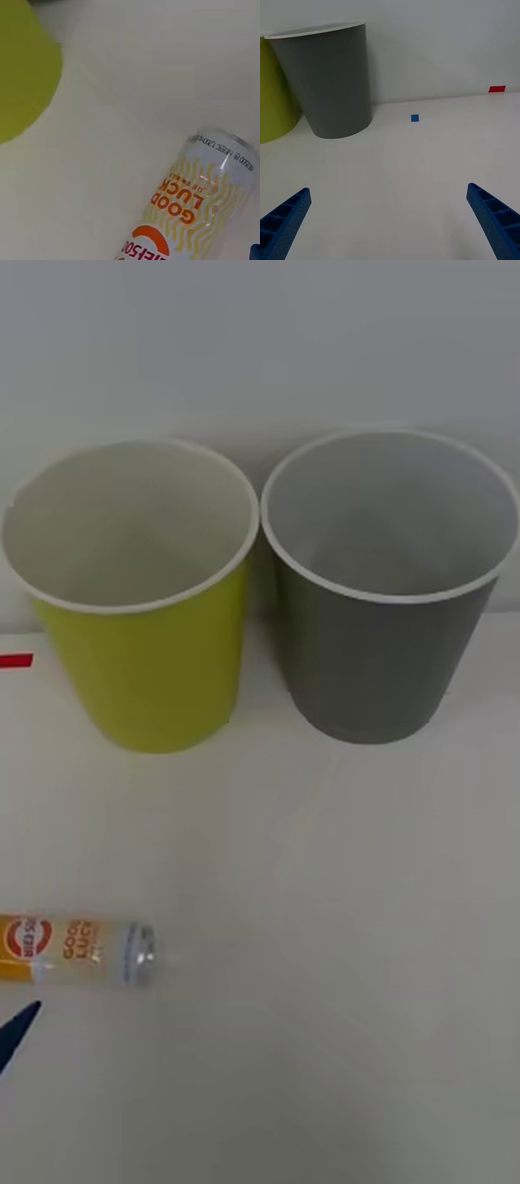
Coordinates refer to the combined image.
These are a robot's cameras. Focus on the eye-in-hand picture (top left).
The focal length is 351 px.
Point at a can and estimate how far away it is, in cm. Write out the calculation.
Pixel: (175, 233)
Opposite edges: (144, 212), (209, 250)
Size in the image = √((209 − 144)² + (250 − 212)²) = 75 px
True size ≈ 4.6 cm
Depth = focal length × true size ÷ size in the image = 351 × 4.6 ÷ 75 = 21.5 cm
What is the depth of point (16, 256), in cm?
31.3
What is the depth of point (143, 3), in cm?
36.2
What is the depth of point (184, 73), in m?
0.31
